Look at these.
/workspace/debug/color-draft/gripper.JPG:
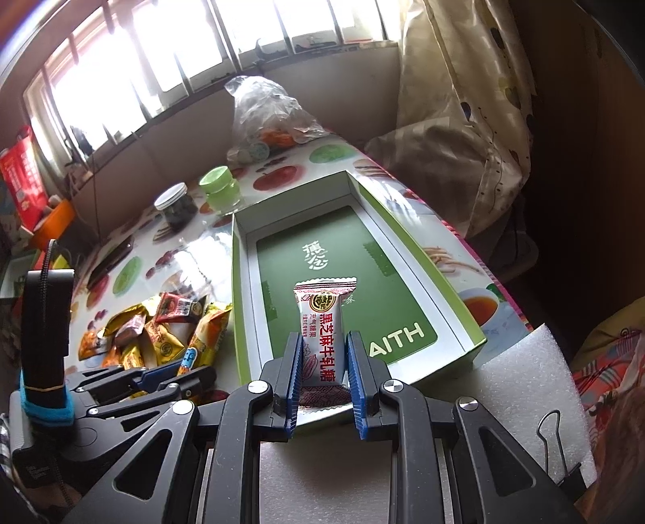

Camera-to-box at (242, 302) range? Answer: I'd estimate 7.9 inches.
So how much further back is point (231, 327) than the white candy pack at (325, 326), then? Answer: Looks like 3.9 inches.
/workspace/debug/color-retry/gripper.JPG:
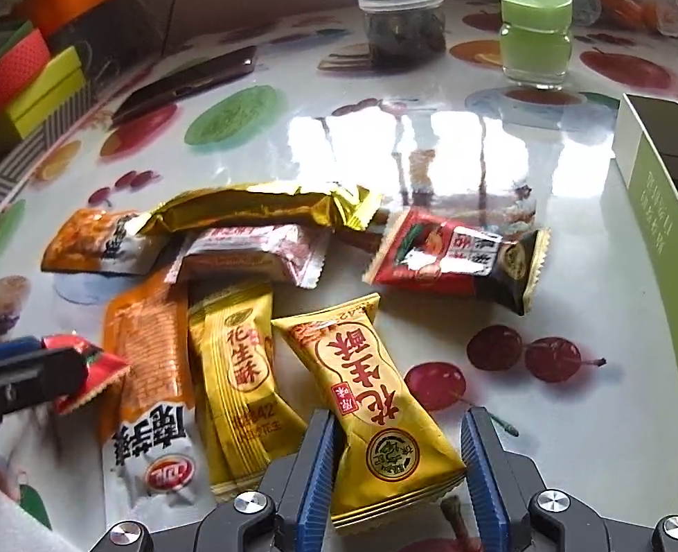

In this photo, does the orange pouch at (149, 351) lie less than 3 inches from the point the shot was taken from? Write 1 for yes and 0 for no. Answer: 0
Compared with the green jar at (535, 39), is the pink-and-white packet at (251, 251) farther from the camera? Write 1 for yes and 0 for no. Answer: 0
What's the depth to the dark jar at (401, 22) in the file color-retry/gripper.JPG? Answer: The depth is 11.6 inches.
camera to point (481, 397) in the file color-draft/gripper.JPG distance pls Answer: Point (481, 397) in the file color-draft/gripper.JPG sits about 4.6 inches away.
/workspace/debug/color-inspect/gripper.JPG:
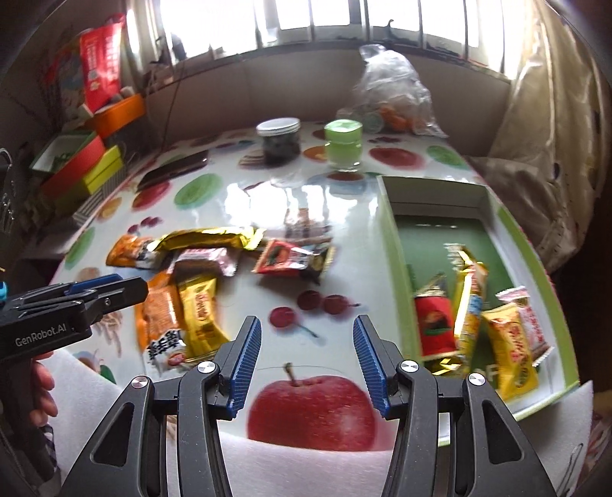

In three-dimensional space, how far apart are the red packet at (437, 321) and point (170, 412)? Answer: Best guess: 6.0 inches.
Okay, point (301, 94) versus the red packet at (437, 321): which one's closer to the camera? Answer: The red packet at (437, 321) sits closer.
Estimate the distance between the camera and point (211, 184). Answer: 13.3 inches, roughly.
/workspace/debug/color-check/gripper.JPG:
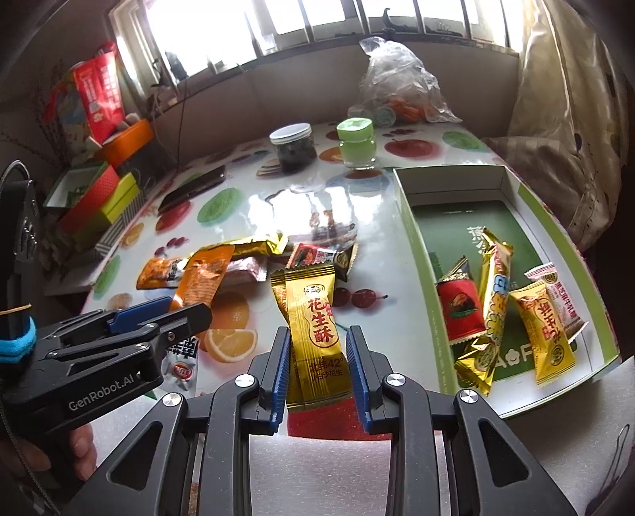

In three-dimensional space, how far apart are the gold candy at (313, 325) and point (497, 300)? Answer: About 5.0 inches.
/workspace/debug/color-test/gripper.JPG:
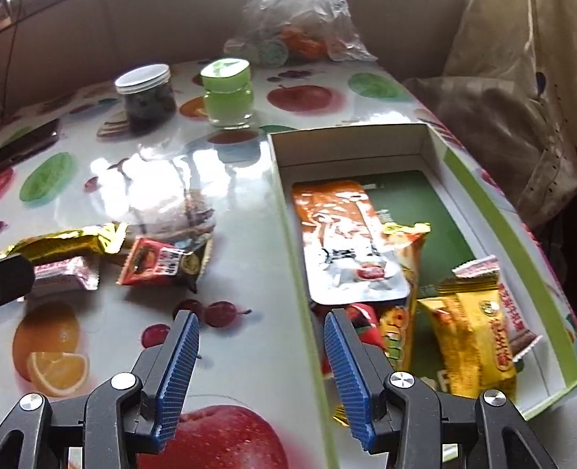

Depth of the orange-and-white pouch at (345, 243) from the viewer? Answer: Looks like 7.6 inches.
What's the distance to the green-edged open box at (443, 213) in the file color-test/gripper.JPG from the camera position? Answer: It's about 9.3 inches away.
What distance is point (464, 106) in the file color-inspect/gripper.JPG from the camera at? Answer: Looks like 17.0 inches.
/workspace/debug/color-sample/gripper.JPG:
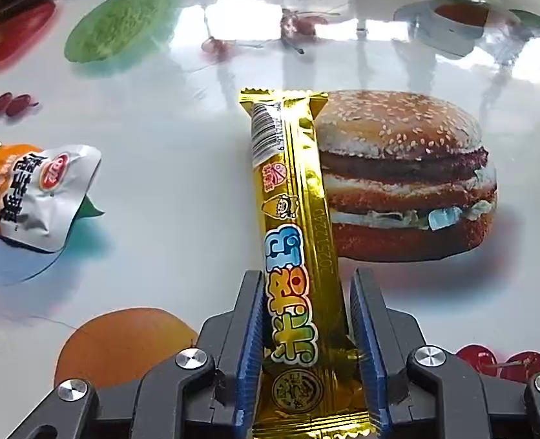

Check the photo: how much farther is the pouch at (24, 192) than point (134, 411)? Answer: Approximately 3.6 inches.
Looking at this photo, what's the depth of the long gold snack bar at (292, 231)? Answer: I'd say 4.6 inches.
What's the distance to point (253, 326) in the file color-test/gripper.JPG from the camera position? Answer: Looks like 7.3 inches.
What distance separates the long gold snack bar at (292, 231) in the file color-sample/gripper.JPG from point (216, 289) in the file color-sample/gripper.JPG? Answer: The distance is about 1.5 inches.
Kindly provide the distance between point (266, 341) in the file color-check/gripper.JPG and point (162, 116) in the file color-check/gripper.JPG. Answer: About 29.6 inches, straight-line.
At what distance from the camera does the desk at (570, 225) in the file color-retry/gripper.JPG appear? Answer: Maybe 6.5 inches.
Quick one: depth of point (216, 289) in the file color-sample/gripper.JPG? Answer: Close to 5.3 inches.
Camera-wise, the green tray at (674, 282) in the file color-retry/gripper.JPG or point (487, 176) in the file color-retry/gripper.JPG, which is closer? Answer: Going with the green tray at (674, 282) in the file color-retry/gripper.JPG.
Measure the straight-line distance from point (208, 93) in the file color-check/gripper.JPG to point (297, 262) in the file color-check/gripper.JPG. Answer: It comes to 24.4 inches.
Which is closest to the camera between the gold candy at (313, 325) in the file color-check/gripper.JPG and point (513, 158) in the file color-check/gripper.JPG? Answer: I'd say the gold candy at (313, 325) in the file color-check/gripper.JPG.
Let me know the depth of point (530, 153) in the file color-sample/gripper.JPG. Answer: Roughly 5.7 inches from the viewpoint.
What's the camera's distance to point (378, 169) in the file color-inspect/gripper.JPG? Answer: I'd say 12.6 inches.
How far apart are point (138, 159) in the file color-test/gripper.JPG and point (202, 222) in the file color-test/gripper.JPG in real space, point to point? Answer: About 5.1 inches.
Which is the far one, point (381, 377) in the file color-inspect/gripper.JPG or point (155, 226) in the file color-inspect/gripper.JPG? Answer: point (155, 226) in the file color-inspect/gripper.JPG
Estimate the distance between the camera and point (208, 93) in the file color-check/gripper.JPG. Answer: Depth: 19.4 inches.
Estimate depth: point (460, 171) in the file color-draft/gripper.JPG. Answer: 18.3 inches, roughly.
